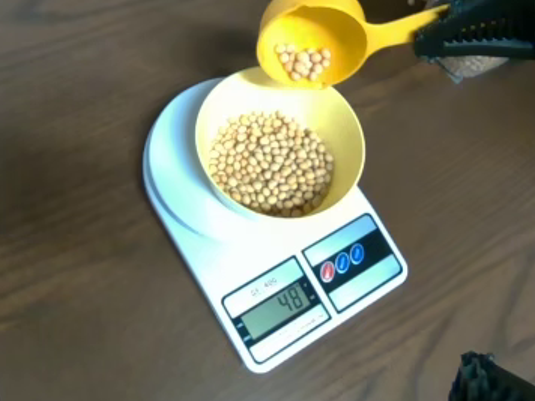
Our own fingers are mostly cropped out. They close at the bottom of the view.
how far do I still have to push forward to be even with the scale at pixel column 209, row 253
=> Looks like 0.247 m.
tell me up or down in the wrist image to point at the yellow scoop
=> Head up to aim at the yellow scoop.
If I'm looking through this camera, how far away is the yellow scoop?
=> 0.293 m or so.
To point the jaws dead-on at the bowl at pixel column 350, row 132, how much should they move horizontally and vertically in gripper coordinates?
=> It's 0.090 m right and 0.029 m down in the gripper's frame.
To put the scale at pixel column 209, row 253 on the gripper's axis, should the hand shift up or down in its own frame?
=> You'd move down.
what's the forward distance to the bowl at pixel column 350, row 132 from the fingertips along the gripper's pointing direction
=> About 0.275 m, forward only.
